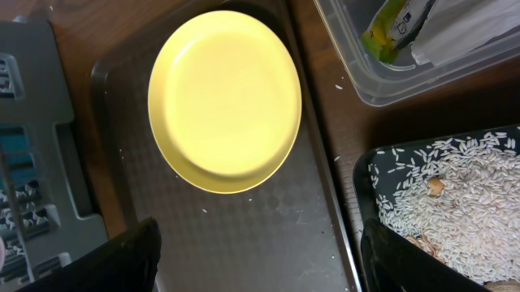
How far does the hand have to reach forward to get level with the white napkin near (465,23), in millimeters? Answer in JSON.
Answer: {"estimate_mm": 105}
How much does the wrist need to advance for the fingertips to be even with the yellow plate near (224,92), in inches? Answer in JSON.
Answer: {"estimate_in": 8.2}
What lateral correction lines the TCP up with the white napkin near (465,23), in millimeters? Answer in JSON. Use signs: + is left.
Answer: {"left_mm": -126}
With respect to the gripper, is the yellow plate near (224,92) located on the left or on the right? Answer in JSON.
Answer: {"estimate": "left"}
